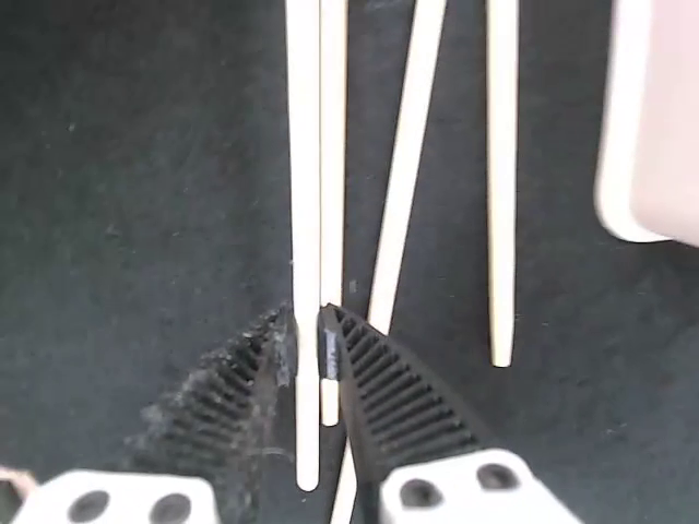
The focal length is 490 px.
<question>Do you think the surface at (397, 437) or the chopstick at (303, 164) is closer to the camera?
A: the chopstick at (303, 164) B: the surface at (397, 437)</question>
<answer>B: the surface at (397, 437)</answer>
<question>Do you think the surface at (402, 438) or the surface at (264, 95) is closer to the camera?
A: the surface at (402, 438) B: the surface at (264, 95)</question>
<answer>A: the surface at (402, 438)</answer>
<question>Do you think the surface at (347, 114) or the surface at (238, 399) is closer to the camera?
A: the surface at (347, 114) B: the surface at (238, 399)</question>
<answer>B: the surface at (238, 399)</answer>
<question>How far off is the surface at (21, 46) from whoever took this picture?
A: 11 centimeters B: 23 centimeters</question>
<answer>A: 11 centimeters</answer>
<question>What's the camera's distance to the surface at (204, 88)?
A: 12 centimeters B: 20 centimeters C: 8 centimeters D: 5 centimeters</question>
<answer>A: 12 centimeters</answer>
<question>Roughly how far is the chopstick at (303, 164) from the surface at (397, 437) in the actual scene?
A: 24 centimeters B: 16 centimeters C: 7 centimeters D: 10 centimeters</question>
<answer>C: 7 centimeters</answer>
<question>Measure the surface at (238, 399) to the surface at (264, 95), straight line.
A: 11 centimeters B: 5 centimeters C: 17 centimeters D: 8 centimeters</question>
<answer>D: 8 centimeters</answer>
